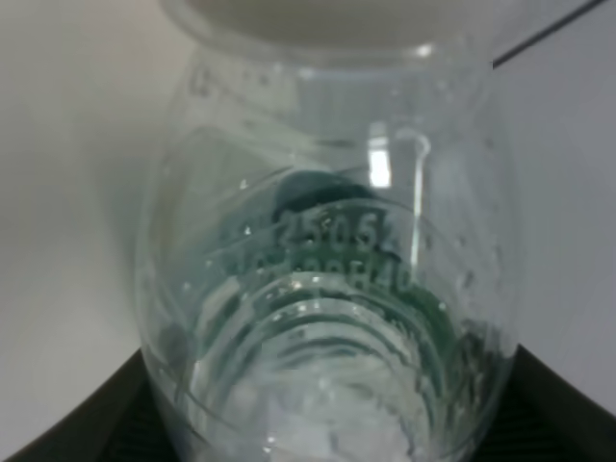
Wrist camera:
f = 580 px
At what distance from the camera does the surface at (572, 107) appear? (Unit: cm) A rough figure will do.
31 cm
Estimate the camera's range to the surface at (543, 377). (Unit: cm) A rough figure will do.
10 cm
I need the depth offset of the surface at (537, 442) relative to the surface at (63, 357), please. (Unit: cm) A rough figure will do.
-13 cm
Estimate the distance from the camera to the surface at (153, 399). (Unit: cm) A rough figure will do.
11 cm
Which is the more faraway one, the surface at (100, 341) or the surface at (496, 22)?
the surface at (496, 22)
